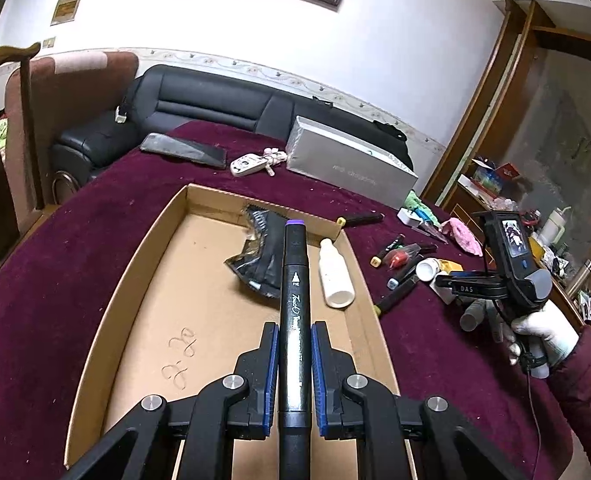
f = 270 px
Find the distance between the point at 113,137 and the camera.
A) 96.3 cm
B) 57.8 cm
A
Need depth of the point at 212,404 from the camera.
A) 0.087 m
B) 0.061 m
B
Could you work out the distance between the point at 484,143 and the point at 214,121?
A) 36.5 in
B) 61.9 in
B
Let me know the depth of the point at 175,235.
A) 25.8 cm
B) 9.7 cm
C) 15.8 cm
A
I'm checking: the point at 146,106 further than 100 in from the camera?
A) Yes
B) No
B
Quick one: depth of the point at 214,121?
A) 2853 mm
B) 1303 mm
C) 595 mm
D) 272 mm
B
